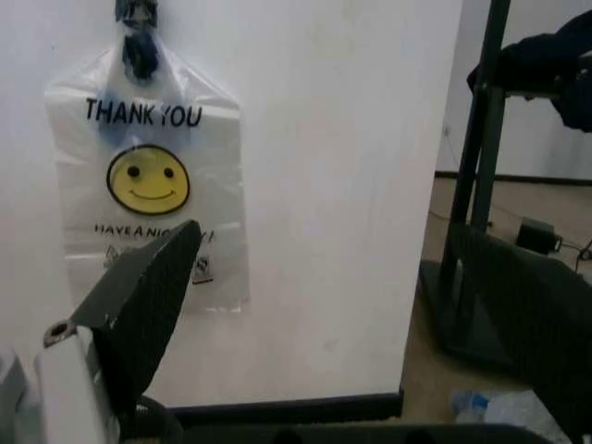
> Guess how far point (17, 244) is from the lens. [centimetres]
48.8 cm
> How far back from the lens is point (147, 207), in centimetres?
48.4 cm
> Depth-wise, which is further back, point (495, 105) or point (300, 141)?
Point (495, 105)
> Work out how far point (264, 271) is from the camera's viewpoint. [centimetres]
55.5 cm
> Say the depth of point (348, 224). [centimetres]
55.7 cm
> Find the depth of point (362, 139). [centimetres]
52.3 cm
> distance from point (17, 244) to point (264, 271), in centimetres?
40.9 cm
